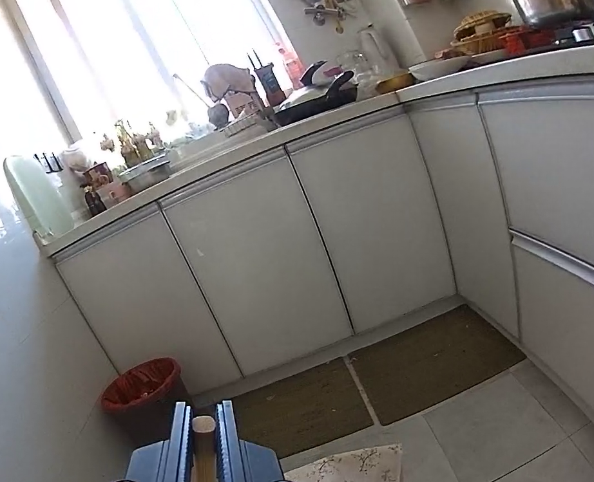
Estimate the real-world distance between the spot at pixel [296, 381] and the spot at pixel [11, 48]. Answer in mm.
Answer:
approximately 1881 mm
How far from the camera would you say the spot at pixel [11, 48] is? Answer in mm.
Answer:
approximately 1320 mm
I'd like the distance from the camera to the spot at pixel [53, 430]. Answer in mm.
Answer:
approximately 745 mm
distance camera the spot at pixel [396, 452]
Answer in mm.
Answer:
approximately 633 mm
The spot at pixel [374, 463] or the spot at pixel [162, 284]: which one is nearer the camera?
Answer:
the spot at pixel [374, 463]
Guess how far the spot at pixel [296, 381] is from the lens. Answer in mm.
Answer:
approximately 1297 mm
